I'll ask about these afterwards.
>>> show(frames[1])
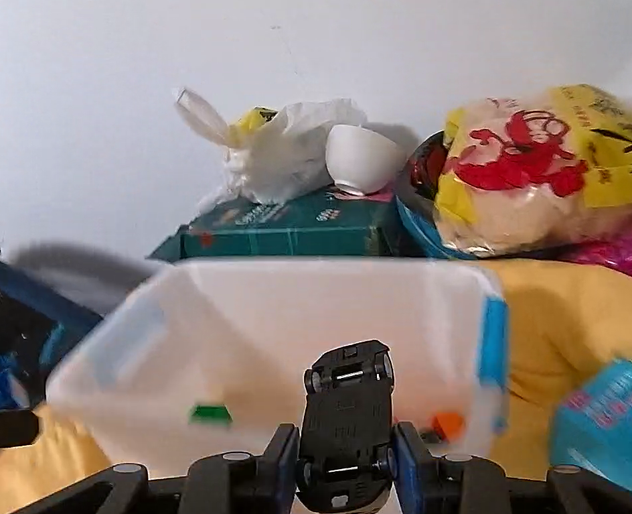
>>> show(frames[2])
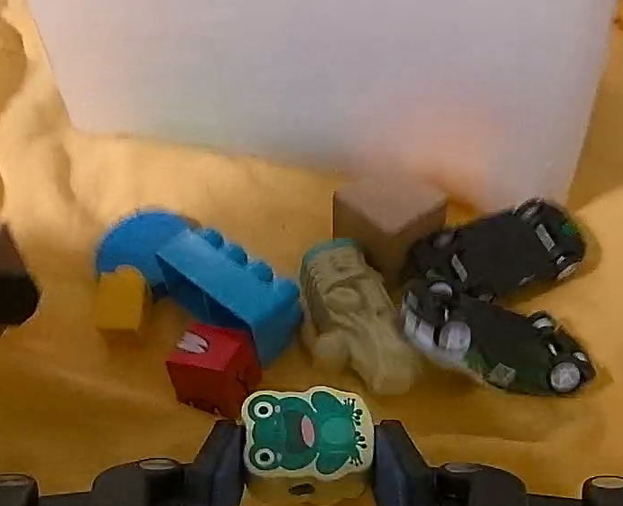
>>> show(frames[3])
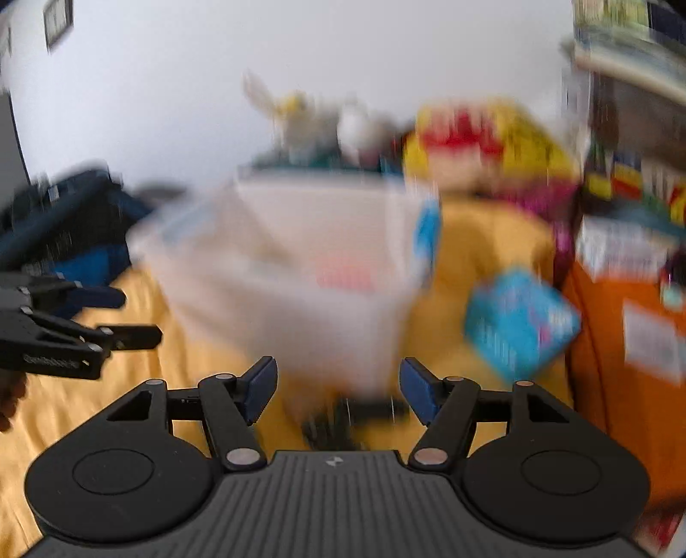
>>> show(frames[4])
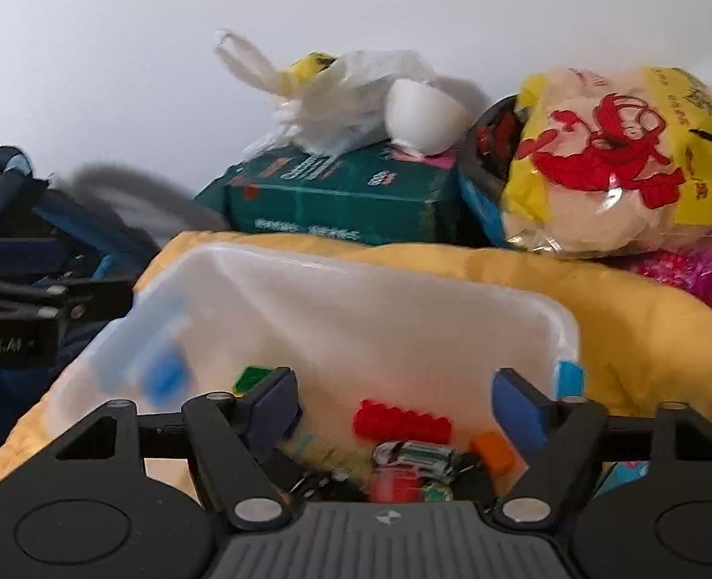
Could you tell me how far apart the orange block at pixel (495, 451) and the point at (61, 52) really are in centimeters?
107.3 centimetres.
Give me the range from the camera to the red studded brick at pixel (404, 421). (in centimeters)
33.2 centimetres.
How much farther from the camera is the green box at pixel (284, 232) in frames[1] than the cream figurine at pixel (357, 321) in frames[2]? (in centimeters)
37.7 centimetres.
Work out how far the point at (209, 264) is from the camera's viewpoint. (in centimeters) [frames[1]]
40.8 centimetres.
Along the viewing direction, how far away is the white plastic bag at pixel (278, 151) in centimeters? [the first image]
60.8 centimetres.
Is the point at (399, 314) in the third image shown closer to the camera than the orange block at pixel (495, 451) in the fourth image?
Yes.
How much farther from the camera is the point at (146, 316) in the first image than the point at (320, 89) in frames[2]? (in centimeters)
13.3 centimetres.
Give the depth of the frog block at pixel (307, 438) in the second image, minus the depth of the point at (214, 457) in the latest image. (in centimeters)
5.3 centimetres.
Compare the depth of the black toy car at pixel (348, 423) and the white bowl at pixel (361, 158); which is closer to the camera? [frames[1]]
The black toy car.
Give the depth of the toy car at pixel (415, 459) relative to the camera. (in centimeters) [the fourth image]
29.8 centimetres.
